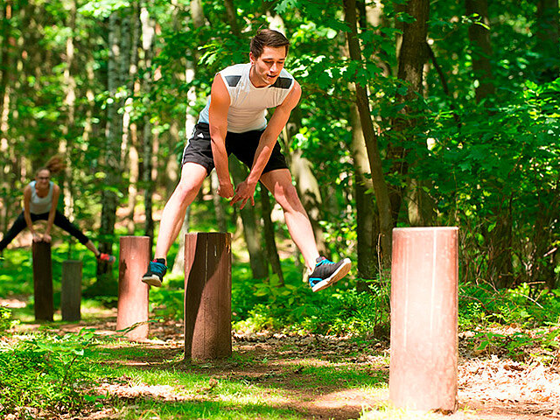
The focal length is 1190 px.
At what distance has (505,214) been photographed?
15.0 metres

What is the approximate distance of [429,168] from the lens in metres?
14.0

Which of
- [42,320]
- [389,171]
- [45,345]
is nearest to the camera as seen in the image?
[45,345]

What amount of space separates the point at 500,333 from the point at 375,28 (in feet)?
14.4

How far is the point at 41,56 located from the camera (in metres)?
57.4

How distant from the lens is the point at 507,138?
13490 mm

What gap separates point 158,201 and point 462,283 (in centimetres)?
5284

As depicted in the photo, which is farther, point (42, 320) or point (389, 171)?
point (42, 320)

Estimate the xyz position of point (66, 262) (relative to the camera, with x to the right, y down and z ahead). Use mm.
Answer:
(-3490, 849, 19316)

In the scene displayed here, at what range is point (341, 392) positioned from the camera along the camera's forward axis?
8465 millimetres

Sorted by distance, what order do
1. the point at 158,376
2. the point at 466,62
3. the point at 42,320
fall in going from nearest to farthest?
the point at 158,376 → the point at 42,320 → the point at 466,62

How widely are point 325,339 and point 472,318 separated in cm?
188

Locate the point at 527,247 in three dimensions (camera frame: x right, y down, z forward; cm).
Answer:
(317, 48, 1522)

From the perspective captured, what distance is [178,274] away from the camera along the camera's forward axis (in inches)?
1258

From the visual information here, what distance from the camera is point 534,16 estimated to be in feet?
80.6

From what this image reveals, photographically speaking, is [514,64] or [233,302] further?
[514,64]

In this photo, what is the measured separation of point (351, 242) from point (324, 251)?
3.32 ft

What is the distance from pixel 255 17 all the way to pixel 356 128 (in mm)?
2235

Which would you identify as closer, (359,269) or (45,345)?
(45,345)

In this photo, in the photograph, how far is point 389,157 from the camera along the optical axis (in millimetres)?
15786

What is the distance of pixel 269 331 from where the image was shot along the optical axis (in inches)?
609

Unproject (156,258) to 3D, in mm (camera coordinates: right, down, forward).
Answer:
(-999, 392, 9563)

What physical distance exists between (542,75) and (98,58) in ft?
118
